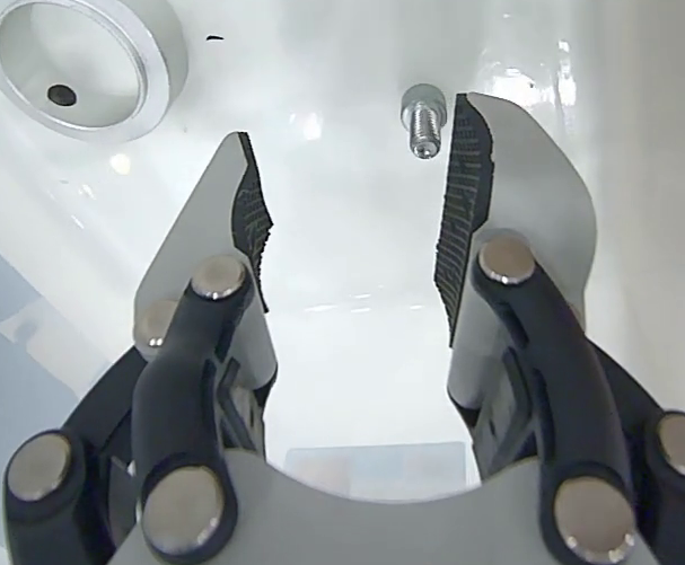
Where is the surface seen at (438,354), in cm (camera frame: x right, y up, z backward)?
(3.8, -3.0, -24.1)

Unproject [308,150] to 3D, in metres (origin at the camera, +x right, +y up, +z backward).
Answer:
(-0.013, 0.039, -0.161)

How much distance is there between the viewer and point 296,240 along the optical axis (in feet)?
0.642

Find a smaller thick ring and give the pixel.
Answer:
[81,44]

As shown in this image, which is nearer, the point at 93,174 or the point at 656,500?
the point at 656,500

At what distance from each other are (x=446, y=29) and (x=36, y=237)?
0.171m

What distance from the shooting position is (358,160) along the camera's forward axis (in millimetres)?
162

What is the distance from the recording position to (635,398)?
3.08 inches

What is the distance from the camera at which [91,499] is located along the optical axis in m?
0.075

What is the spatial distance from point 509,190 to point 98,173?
142 mm

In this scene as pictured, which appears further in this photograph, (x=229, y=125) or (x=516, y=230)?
(x=229, y=125)

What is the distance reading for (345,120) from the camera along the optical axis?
0.150m

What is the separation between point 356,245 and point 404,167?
41 mm

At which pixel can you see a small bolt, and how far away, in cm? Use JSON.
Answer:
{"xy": [422, 123], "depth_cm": 13.3}

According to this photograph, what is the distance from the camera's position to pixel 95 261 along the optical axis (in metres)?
0.220

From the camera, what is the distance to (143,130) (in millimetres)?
147

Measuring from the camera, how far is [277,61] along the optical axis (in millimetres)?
138

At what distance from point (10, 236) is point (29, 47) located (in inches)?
3.73

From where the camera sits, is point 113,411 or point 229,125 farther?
point 229,125
